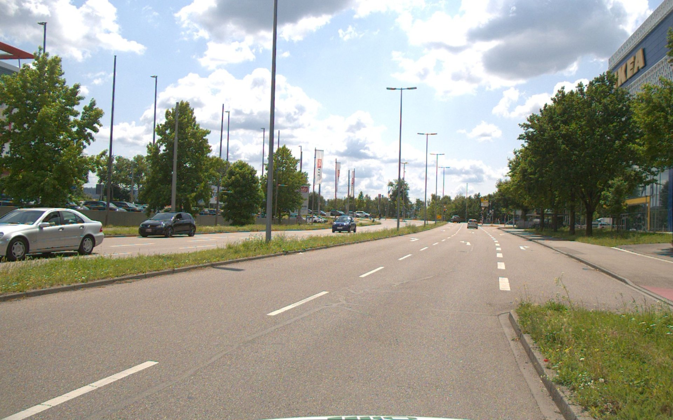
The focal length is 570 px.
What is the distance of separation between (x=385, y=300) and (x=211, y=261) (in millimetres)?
5586

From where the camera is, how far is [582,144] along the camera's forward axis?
54769 millimetres

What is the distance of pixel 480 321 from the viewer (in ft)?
29.4

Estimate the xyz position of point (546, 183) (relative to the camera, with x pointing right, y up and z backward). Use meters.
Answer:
(26.76, 2.85, -74.12)

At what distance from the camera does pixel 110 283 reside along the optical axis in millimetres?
10313

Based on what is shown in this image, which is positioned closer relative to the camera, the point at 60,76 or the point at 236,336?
the point at 236,336

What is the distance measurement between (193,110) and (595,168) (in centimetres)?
3644

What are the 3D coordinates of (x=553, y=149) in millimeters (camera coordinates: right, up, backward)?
(20335, 5236, -54411)

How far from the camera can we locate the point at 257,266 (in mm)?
14996

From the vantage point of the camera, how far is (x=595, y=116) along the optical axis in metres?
53.6

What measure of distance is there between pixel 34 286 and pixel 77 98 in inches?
1101

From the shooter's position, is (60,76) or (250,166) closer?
(60,76)

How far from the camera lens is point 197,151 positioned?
50367 millimetres

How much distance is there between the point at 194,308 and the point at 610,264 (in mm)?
17752

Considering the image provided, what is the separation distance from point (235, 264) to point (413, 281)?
4.75m

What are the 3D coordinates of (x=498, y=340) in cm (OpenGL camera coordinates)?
(208, -170, -755)

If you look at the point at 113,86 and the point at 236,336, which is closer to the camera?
the point at 236,336

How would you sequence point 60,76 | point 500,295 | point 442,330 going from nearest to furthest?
point 442,330, point 500,295, point 60,76

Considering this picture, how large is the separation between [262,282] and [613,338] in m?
7.25

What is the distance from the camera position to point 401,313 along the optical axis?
9.26 metres

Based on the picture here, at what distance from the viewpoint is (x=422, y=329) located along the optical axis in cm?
794

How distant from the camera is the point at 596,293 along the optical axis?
13.1m

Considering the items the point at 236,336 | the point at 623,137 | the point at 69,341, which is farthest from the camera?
the point at 623,137
